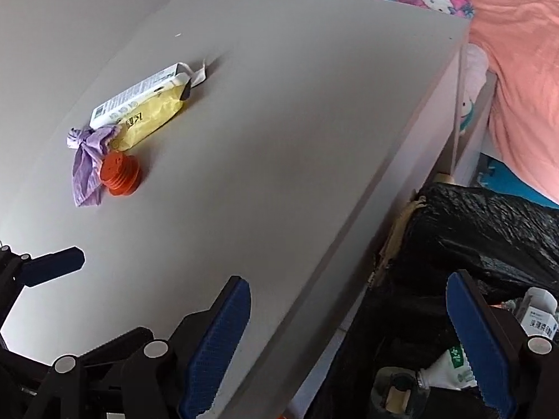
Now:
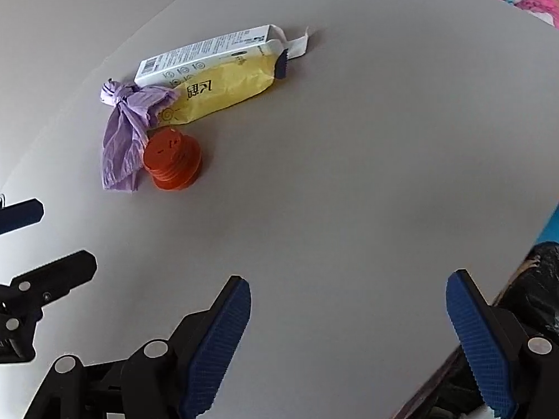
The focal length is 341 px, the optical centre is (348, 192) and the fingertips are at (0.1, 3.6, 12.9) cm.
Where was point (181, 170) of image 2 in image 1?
[126, 179]
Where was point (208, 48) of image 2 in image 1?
[137, 89]
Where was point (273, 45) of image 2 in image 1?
[181, 77]
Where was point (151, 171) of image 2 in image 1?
[106, 184]
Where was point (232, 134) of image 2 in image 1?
[160, 148]
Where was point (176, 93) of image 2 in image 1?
[119, 127]
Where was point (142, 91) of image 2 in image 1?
[96, 132]
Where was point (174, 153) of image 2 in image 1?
[118, 167]
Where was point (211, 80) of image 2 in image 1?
[141, 113]
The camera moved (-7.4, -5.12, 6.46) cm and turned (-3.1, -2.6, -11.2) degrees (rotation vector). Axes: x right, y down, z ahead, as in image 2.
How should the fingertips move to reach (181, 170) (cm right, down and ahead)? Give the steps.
In image 1: (126, 179)
Lens distortion: too large to triangulate
Estimated depth: about 21.2 cm
Right of the camera: about -11.3 cm
Down from the camera: about -1.5 cm
Offset = (right, down, depth) - fingertips = (-11.3, -1.5, 21.2) - (0.1, 3.6, 12.9) = (-11.4, -5.1, 8.3) cm
Between the fingers? no
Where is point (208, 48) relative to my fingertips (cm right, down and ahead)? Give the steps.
In image 1: (137, 89)
Lens distortion: too large to triangulate
Estimated depth: about 25.5 cm
Right of the camera: about -12.0 cm
Down from the camera: about -12.4 cm
Offset = (right, down, depth) - fingertips = (-12.0, -12.4, 25.5) - (0.1, 3.6, 12.9) = (-12.1, -16.0, 12.6) cm
Between the fingers? no
